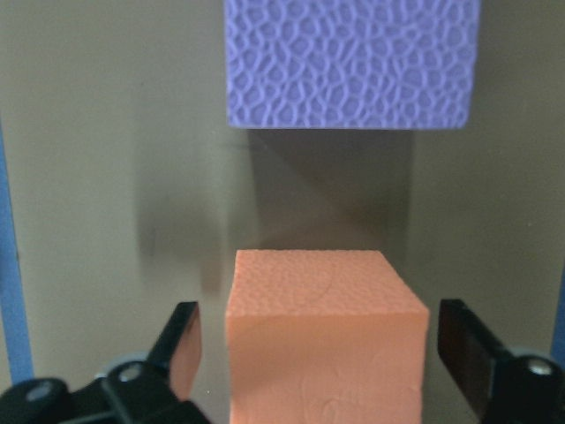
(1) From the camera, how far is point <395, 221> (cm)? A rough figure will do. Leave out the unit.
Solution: 17
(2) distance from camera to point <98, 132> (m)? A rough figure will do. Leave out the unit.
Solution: 0.16
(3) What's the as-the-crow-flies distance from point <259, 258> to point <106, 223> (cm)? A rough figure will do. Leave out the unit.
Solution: 6
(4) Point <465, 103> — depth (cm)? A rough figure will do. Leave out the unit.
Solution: 10
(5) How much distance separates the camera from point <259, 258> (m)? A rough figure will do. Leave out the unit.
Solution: 0.16
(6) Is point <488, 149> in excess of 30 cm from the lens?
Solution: no
